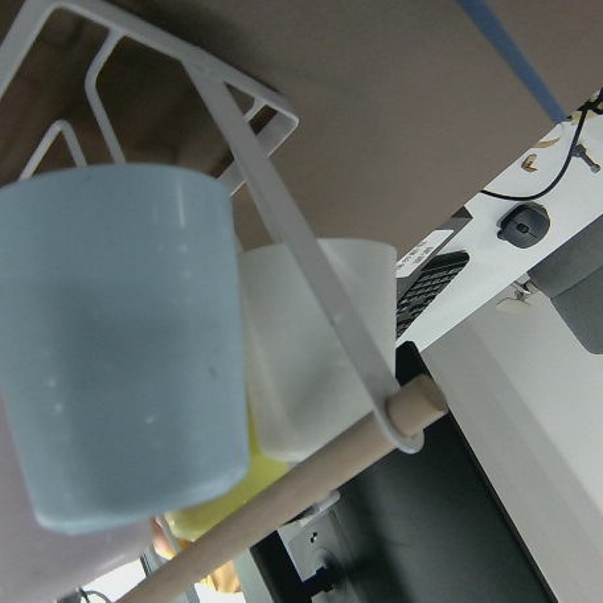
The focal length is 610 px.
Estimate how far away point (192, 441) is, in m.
0.160
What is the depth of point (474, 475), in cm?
58.5
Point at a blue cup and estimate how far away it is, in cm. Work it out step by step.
Position in the image: (102, 266)
Edges: (81, 168), (171, 509)
Apparent size = √((171 − 81)² + (509 − 168)²) = 353 px
Physical size ≈ 8.9 cm
Depth = focal length × physical size / apparent size = 610 × 8.9 / 353 = 15.4 cm
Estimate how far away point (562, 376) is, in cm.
229.5
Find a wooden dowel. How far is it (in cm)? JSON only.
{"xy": [417, 405], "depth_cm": 17.7}
